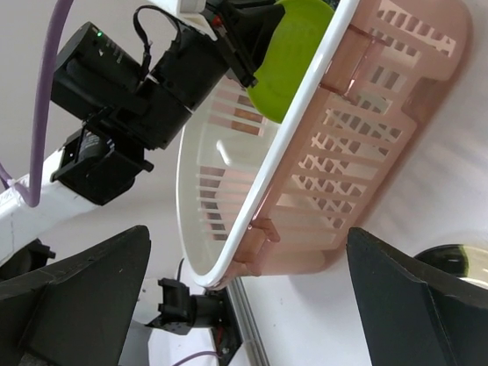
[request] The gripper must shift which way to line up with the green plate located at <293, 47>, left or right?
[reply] Right
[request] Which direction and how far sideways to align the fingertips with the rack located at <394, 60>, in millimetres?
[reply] Right 112 millimetres
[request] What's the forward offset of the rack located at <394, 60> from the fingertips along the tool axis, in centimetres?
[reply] About 18 centimetres
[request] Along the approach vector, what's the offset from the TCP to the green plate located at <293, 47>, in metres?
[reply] About 0.31 metres
